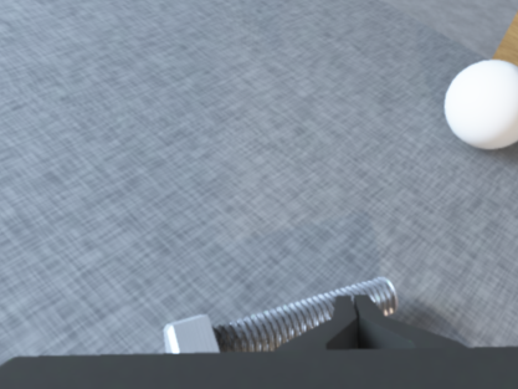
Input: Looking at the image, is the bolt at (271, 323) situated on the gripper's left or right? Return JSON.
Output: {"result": "left"}
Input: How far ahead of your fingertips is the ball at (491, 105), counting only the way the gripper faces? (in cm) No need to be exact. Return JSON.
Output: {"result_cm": 21}
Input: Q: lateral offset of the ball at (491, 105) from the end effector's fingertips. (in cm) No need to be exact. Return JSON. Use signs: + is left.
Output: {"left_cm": -11}
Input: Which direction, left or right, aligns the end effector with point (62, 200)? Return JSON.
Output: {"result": "left"}
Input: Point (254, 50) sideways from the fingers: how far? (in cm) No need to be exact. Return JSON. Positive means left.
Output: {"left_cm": 6}
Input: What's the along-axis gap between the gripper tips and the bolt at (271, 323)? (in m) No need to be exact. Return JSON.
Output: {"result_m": 0.09}
